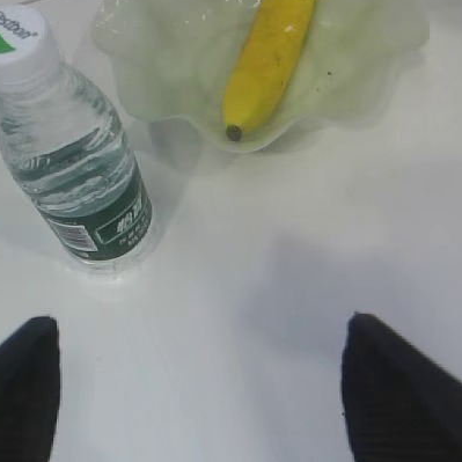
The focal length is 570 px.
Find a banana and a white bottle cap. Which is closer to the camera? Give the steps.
Banana: pixel (270, 56), depth ≈ 38.1 cm
White bottle cap: pixel (15, 50), depth ≈ 21.0 cm
Compare the depths: 21.0 < 38.1
Closer to the camera: white bottle cap
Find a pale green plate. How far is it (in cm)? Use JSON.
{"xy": [171, 24], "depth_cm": 43.6}
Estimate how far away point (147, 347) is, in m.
0.328
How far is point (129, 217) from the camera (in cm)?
30.6
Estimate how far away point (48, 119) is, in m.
0.237
